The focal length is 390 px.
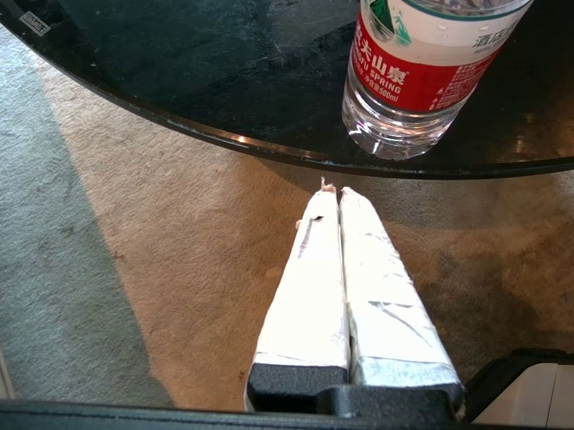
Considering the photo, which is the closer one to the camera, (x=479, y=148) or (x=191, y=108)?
(x=479, y=148)

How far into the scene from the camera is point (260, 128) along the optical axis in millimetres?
249

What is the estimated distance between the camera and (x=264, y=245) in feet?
2.220

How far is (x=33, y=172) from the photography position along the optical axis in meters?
0.740

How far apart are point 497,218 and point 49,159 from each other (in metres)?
0.833

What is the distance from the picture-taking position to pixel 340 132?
9.61 inches

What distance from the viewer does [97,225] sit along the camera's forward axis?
70.4cm

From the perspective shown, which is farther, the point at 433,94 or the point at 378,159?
the point at 378,159

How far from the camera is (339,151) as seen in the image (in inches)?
9.46

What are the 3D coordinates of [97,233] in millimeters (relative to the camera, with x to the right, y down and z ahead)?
(-338, 34, 699)

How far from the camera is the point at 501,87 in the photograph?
0.250 metres

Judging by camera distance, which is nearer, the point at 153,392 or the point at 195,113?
the point at 195,113

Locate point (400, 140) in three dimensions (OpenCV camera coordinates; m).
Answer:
(0.062, -0.041, 0.211)

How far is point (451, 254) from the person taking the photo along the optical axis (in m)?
0.656

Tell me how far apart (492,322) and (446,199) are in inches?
8.71

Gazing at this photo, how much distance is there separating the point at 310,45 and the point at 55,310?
0.636 metres

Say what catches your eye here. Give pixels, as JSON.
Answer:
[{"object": "water bottle", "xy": [420, 77]}]

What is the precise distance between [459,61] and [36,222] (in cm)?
77.1
